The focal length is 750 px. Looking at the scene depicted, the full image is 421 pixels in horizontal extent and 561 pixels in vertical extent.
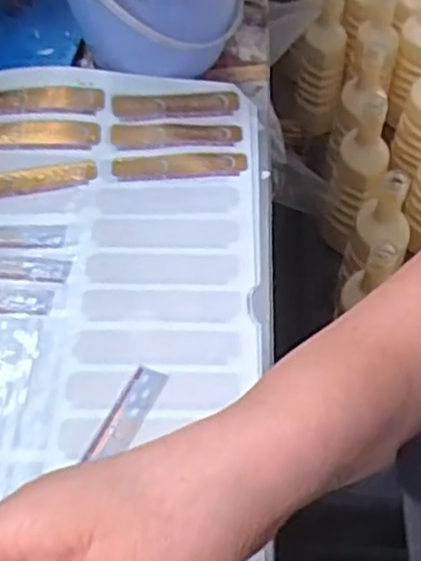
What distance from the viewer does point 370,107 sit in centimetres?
98.7

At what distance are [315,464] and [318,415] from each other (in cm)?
1.7

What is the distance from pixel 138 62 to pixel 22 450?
29.1cm

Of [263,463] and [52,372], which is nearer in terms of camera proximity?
[263,463]

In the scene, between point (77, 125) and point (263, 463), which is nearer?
point (263, 463)

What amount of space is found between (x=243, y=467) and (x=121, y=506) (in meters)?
0.041

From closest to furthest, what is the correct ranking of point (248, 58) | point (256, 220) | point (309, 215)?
point (256, 220) < point (248, 58) < point (309, 215)

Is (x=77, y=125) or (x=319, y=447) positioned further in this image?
(x=77, y=125)

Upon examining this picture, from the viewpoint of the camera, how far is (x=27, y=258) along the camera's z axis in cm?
46.8

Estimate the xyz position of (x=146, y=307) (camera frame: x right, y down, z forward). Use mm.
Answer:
(-38, 16, 443)

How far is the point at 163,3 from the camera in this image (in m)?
0.476

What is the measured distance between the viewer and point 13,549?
24.0 centimetres

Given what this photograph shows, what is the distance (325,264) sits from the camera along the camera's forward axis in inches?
45.21

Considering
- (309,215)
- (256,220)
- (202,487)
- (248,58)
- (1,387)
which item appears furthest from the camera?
(309,215)

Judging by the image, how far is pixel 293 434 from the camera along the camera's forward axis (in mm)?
251

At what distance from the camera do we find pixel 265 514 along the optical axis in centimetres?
24.2

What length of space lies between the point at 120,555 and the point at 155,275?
9.61 inches

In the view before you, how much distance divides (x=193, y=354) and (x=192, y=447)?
6.88 inches

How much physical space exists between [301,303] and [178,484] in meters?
0.932

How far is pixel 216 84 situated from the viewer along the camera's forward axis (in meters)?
0.557

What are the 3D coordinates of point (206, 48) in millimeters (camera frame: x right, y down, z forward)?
(-3, -164, 530)

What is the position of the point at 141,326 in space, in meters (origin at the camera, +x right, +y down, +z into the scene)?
(-0.040, 0.027, 0.433)

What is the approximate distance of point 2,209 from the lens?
1.621 feet
